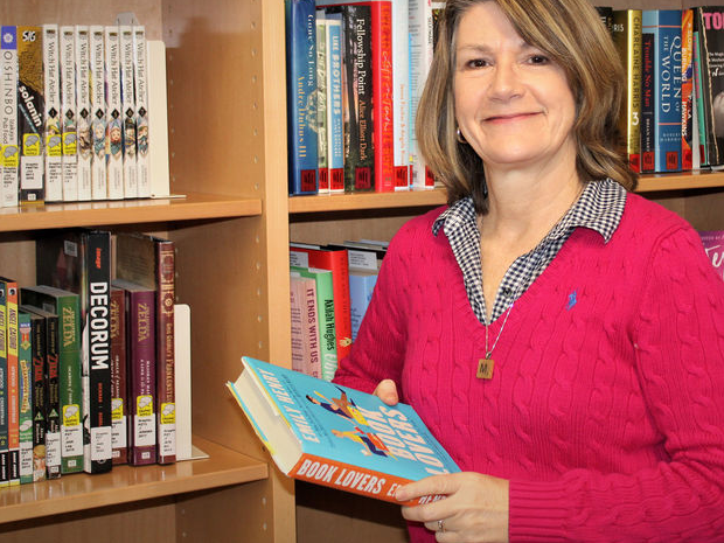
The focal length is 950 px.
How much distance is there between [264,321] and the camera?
1.36 metres

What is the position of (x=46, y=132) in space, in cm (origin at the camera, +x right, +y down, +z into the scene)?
(-44, -20, 134)

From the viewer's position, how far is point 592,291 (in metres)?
1.16

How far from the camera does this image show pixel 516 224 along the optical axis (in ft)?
4.28

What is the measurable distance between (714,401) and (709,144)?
2.70ft

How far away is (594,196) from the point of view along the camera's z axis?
124 centimetres

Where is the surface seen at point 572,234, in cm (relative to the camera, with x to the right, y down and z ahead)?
(27, -5, 121)

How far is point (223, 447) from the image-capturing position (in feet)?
4.87

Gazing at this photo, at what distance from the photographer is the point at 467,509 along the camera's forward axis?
3.65 ft

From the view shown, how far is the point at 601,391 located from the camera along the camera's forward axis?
114 cm

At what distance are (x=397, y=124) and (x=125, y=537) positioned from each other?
2.95ft

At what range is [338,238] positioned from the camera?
1869 millimetres

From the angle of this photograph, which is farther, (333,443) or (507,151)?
(507,151)

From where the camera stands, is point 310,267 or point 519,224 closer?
point 519,224

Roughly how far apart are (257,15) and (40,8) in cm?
46

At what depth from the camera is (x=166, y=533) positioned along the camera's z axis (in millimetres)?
1758

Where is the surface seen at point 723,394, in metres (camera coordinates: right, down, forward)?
(0.41, 0.14, 1.08)

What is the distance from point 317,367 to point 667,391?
0.61 metres

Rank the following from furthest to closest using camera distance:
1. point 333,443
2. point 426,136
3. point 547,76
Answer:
1. point 426,136
2. point 547,76
3. point 333,443

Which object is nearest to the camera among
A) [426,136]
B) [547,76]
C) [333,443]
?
[333,443]

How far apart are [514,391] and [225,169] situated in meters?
0.56

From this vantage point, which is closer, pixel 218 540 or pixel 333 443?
pixel 333 443

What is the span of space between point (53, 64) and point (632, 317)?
2.81 ft
